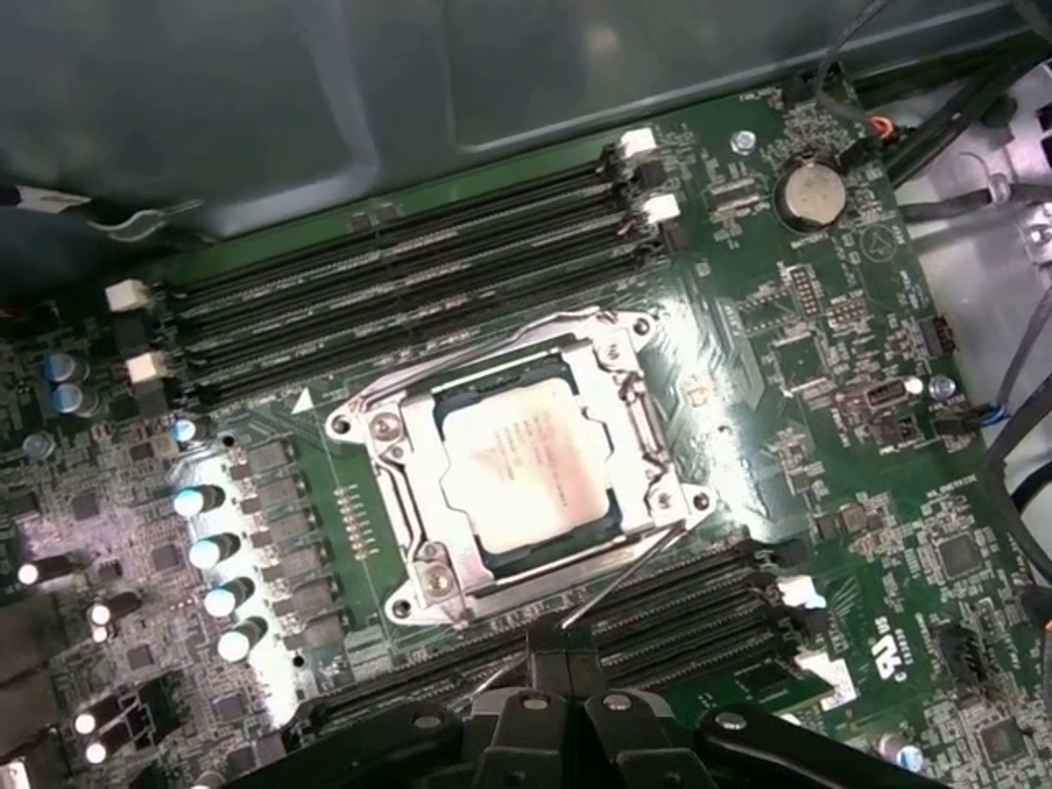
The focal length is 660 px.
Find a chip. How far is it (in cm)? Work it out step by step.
Position in the image: (959, 554)
Edge pixels: (940, 562), (978, 549)
Span in pixels = sqrt((978 - 940)^2 + (562 - 549)^2) = 40 px
Real span: about 1.3 cm
Distance from the camera = focal length * real span / span in pixels = 660 * 1.3 / 40 = 21.4 cm
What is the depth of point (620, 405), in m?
0.192
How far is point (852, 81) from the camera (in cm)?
22.8
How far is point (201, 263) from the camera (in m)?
0.189
